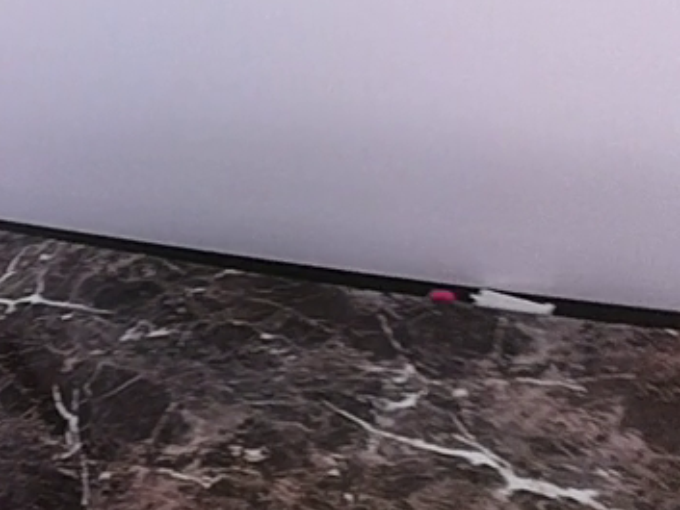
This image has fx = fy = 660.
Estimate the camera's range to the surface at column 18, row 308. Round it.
It's 59 cm away.
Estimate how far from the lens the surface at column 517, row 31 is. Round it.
Somewhere near 39 cm.
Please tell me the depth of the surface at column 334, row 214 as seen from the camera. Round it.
The depth is 55 cm.
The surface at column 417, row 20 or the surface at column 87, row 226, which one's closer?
The surface at column 417, row 20, I think.
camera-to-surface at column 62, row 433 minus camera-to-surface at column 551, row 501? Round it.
by 10 cm
